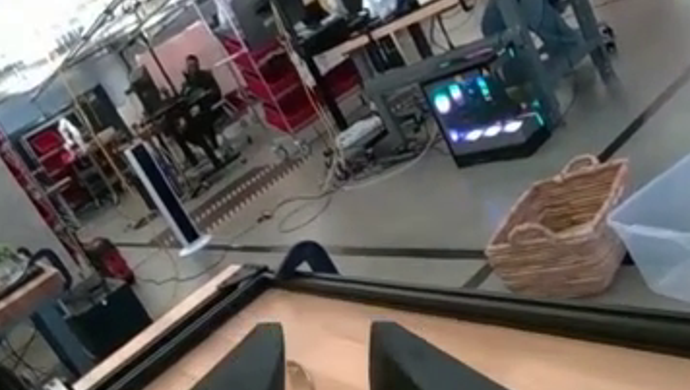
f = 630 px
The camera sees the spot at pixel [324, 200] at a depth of 433 cm.
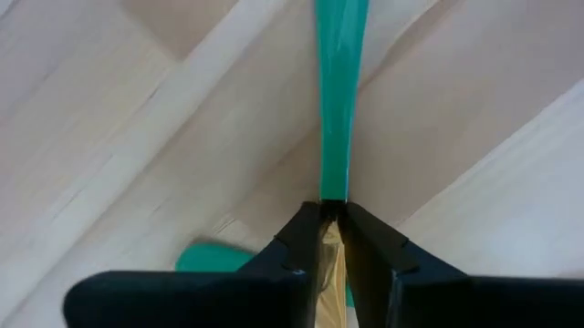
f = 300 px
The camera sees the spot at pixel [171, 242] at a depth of 10 cm.
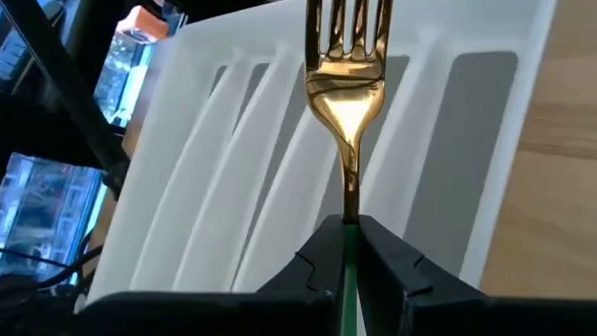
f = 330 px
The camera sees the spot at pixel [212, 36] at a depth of 29 cm.
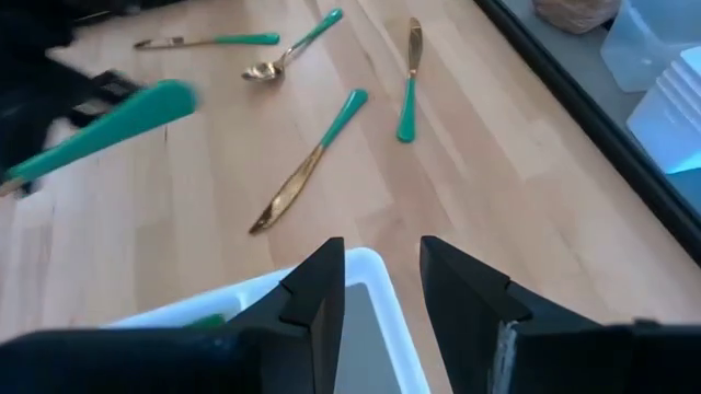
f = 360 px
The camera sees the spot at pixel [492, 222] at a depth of 37 cm.
